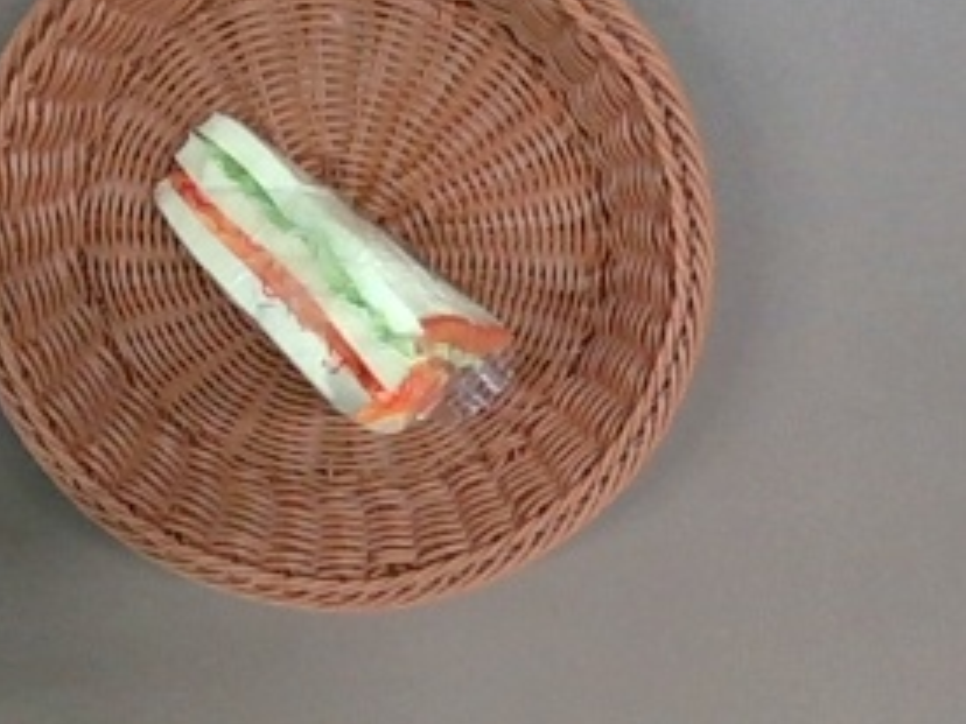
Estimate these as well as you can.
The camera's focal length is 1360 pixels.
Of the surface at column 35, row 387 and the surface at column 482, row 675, the surface at column 35, row 387 is higher.
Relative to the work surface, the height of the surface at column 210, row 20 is 1.5 cm.
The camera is 57.6 cm above the work surface.
